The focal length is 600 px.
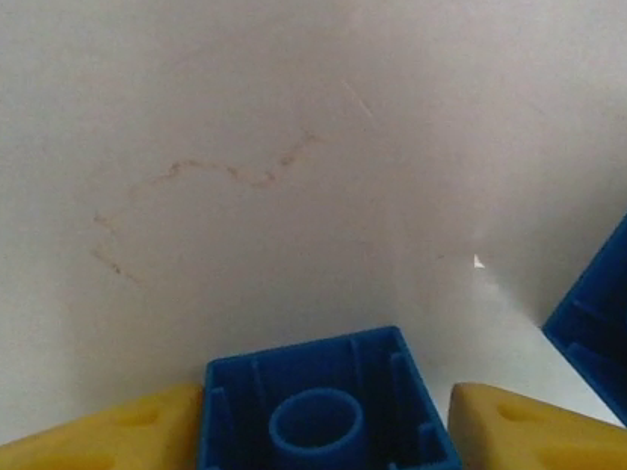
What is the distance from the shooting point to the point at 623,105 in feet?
0.291

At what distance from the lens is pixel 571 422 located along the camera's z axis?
0.077m

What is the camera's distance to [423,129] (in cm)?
8.7

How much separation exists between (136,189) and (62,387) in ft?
0.117

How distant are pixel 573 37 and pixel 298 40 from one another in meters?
0.040

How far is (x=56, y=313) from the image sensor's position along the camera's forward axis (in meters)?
0.091

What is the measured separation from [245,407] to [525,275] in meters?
0.050

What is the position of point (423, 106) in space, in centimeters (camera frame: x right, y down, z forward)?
(1.6, -1.9, 8.5)

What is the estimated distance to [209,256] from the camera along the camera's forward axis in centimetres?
9.0

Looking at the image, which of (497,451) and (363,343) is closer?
(497,451)

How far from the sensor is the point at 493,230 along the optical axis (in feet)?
0.309

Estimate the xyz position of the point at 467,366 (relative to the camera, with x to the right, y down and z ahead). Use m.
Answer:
(0.026, 0.022, 0.104)

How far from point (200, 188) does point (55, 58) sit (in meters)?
0.026

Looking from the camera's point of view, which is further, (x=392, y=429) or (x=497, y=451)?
(x=392, y=429)

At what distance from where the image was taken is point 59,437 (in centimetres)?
7.6

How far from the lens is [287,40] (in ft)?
0.261
